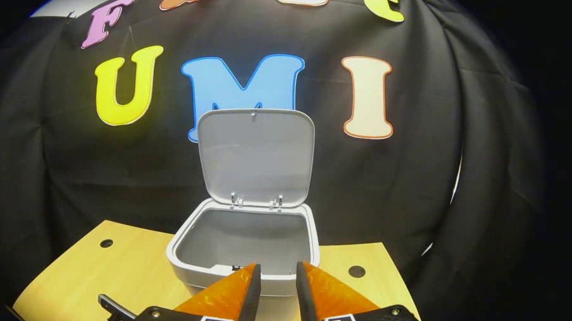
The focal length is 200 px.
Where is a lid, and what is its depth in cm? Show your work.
Position in the image: (256, 141)
Edges: (199, 155), (312, 159)
Apparent size = sqrt((312 - 199)**2 + (159 - 155)**2) = 113 px
Real size ~ 19.3 cm
Distance from the camera = focal length * real size / apparent size = 200 * 19.3 / 113 = 34.2 cm
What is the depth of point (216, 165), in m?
0.339
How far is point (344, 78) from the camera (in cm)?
51.2
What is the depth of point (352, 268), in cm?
55.4
